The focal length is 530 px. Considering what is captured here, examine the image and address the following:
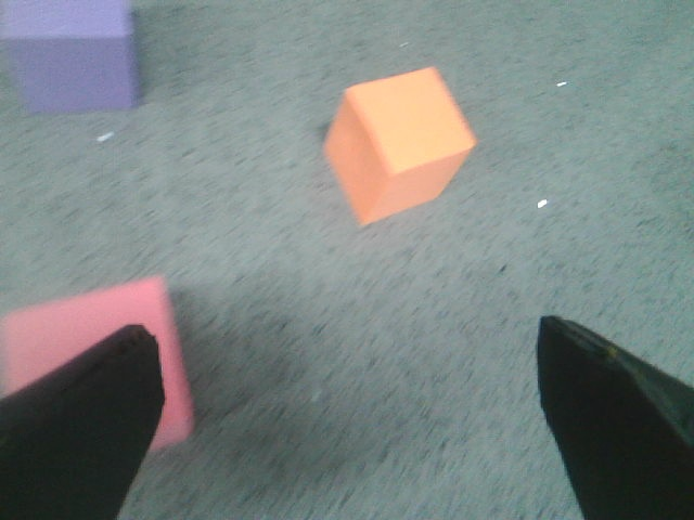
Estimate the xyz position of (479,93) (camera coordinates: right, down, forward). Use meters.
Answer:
(0.102, -0.110, 0.412)

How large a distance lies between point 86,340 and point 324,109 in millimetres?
224

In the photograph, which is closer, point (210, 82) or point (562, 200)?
point (210, 82)

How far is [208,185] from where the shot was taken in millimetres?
322

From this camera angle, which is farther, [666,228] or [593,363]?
[666,228]

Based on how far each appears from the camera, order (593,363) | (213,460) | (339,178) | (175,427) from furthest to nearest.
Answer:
(339,178) → (213,460) → (175,427) → (593,363)

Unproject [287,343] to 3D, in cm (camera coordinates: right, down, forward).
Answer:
(-3.3, 5.9, 29.3)

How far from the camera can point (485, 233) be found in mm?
355

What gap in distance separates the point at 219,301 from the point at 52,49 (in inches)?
6.14

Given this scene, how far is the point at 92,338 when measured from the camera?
0.212 metres

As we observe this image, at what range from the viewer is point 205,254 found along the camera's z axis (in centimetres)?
30.3

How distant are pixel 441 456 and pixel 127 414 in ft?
0.755

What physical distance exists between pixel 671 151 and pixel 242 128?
342mm

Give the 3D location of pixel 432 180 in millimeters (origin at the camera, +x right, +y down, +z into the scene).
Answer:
(51, -34, 322)

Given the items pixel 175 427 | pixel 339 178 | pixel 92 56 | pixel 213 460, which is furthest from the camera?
pixel 339 178

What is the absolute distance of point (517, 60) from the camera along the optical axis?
439 millimetres

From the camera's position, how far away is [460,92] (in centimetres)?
40.8

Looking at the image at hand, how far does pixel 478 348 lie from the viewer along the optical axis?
12.51 inches

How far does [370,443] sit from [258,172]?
17.3cm

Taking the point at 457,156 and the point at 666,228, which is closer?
the point at 457,156

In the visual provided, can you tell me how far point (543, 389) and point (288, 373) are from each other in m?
0.198

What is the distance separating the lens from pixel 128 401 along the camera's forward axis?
3.60 inches

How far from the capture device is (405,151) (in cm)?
29.2
